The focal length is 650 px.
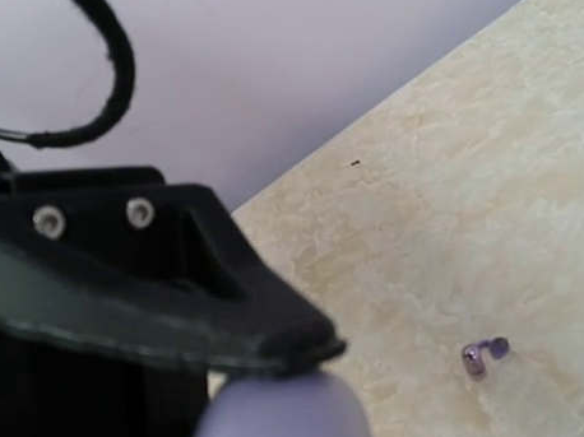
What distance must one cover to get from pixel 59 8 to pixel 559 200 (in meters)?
0.539

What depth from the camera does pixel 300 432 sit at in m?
0.073

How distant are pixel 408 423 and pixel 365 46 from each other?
502 mm

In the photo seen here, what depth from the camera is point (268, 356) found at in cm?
8.4

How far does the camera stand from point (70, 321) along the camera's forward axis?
0.325ft

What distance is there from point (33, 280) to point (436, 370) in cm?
34.7

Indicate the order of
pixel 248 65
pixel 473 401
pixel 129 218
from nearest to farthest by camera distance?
pixel 129 218, pixel 473 401, pixel 248 65

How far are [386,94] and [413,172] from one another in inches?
9.00

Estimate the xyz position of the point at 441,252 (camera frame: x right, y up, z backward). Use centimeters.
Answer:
(11.5, -2.6, -49.3)

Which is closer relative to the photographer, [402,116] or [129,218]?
[129,218]

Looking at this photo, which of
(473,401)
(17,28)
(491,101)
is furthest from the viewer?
(17,28)

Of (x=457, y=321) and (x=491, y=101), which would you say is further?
(x=491, y=101)

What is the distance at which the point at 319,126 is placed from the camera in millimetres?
796

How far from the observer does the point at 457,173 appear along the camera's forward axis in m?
0.557

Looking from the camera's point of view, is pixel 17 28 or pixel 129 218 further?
pixel 17 28

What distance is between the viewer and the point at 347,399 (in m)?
0.083

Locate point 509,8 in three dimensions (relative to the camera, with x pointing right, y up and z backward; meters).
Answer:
(0.273, 0.264, -0.782)

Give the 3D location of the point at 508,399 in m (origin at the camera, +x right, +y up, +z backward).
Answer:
(0.126, -0.104, -0.361)

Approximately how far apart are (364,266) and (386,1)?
0.367 m

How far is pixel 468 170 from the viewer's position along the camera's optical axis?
1.812 ft

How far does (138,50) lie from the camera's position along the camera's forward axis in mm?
713

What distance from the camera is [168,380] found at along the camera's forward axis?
15.7cm

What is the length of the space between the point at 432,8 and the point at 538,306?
0.479m
